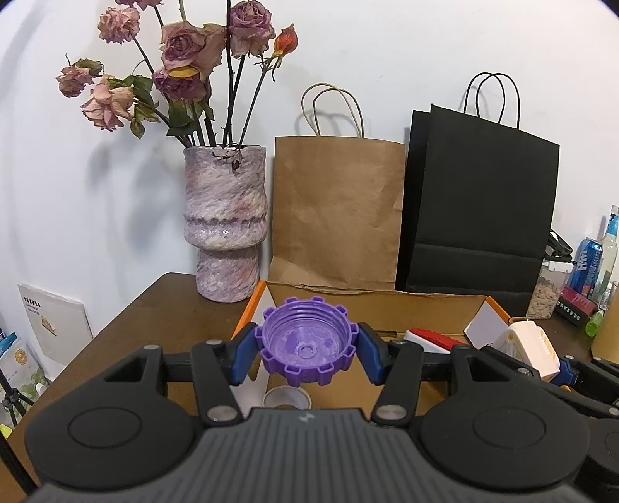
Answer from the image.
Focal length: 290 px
(1) If the cardboard box @ (476,320) gets towed away from the middle of the image, which side goes last, right or left?
Solution: left
(2) Would a sleeve tailored to the mottled vase @ (226,196) be too loose on the purple toothed bottle cap @ (306,341)?
Solution: yes
(3) A robot must reject the incorrect claim about distance to the camera. Which does it reject: the mottled vase @ (226,196) is nearer or the purple toothed bottle cap @ (306,341) is nearer?
Solution: the mottled vase is nearer
(4) Suppose the mottled vase @ (226,196) gets the label 'smaller item' and the purple toothed bottle cap @ (306,341) gets 'larger item'. Is that labeling mistaken?
Solution: yes
(5) Relative to the purple toothed bottle cap @ (306,341), does the mottled vase @ (226,196) belong to the foreground or the background of the shot?
Solution: the background
